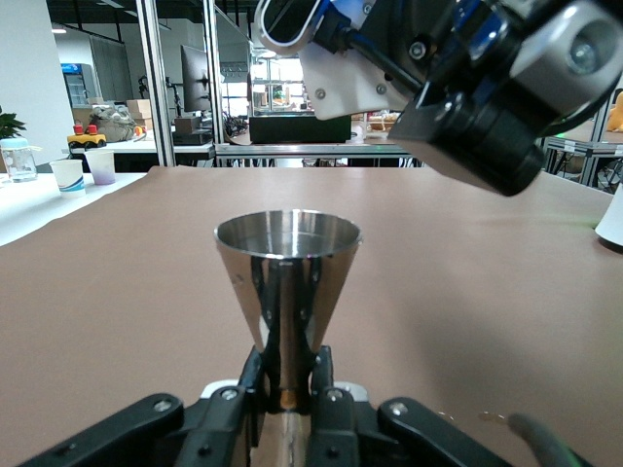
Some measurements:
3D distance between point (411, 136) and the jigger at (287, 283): 12.0 cm
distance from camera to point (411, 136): 18.7 cm
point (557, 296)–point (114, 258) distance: 58.4 cm
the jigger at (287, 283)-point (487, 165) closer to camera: The jigger at (287, 283)
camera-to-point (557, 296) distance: 43.6 cm
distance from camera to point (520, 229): 65.3 cm
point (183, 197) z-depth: 86.4 cm
